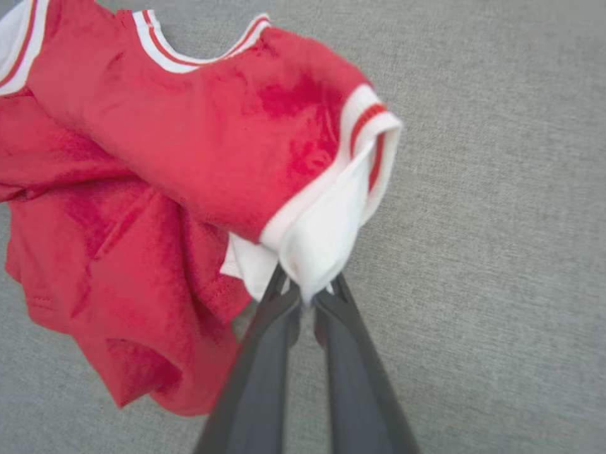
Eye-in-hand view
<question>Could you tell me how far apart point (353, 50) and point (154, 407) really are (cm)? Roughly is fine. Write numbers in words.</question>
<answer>Twenty-three centimetres</answer>
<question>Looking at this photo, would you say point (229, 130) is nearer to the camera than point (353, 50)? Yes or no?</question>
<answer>Yes</answer>
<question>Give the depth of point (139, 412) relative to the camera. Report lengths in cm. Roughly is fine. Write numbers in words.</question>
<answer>Sixteen centimetres</answer>
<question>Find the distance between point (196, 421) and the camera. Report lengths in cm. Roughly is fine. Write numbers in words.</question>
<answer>Fifteen centimetres</answer>
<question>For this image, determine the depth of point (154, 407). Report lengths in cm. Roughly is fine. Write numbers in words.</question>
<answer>Fifteen centimetres</answer>
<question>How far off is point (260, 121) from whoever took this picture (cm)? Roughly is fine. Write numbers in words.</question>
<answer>Twelve centimetres</answer>
